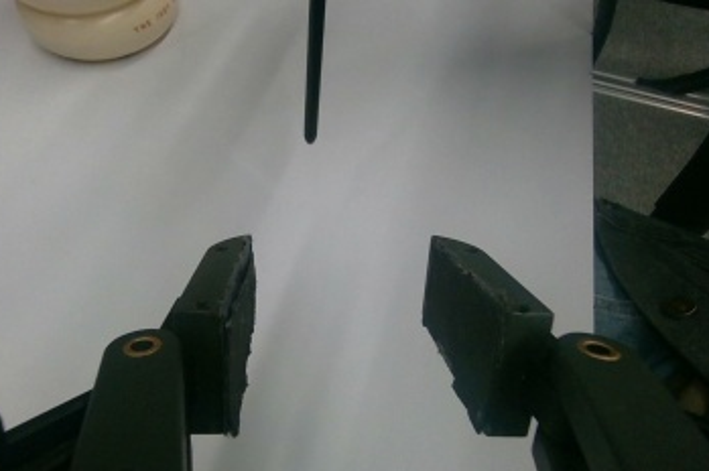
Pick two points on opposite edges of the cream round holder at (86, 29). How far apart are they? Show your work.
True span ~ 8.4 cm
Edge pixels: (27, 30), (167, 30)
Apparent span = 167 - 27 = 140 px
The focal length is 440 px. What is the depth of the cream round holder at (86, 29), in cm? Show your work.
Distance = focal length * true span / apparent span = 440 * 8.4 / 140 = 26.4 cm
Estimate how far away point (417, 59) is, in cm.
29.1
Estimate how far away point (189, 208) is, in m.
0.232
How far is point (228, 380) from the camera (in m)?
0.076
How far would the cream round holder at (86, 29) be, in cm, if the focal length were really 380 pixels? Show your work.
Distance = focal length * true span / apparent span = 380 * 8.4 / 140 = 22.8 cm
